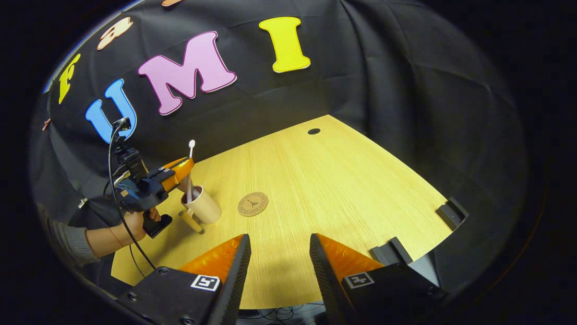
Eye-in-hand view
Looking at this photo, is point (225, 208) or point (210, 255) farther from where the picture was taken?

Point (225, 208).

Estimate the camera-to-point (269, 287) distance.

Approx. 21.2 centimeters.

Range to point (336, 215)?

Approx. 32.1 centimeters.

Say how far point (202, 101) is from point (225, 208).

Approx. 49.0 centimeters.

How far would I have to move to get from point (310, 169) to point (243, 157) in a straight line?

Approx. 31.7 centimeters.

